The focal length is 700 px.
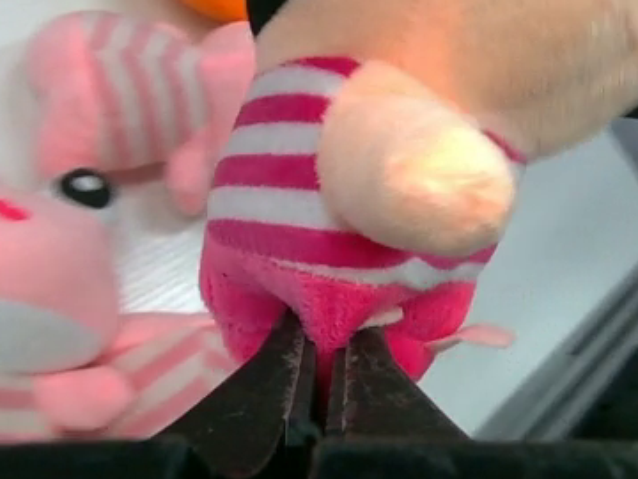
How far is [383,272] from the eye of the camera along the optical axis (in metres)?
0.113

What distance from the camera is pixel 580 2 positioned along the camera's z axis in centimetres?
10.6

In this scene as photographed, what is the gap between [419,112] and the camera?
103 mm

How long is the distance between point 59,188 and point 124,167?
62mm

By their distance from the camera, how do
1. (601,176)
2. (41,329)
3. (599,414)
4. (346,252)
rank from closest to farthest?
(346,252) < (41,329) < (599,414) < (601,176)

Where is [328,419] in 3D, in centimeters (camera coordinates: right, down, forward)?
(0.1, 2.2, 8.5)

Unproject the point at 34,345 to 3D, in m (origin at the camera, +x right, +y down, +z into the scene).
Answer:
(-0.118, 0.044, 0.296)

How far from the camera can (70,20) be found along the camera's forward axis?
0.376 meters

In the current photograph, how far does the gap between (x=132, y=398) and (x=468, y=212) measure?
256 mm

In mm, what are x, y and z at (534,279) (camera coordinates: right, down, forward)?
(175, 32, 551)

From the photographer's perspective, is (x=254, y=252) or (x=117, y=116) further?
(x=117, y=116)

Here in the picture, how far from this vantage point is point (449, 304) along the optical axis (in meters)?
0.132

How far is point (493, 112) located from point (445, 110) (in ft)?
0.051

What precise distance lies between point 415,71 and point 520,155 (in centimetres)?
2.5

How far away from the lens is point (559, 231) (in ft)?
1.923

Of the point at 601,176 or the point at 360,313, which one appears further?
the point at 601,176

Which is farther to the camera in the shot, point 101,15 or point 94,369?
point 101,15

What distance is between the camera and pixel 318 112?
0.113 meters

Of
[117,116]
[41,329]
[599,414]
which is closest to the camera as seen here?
[41,329]

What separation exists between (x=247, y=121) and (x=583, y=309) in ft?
1.666

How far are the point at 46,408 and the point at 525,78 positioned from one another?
0.261m

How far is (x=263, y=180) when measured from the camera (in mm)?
117

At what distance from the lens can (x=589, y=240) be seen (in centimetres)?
60.1
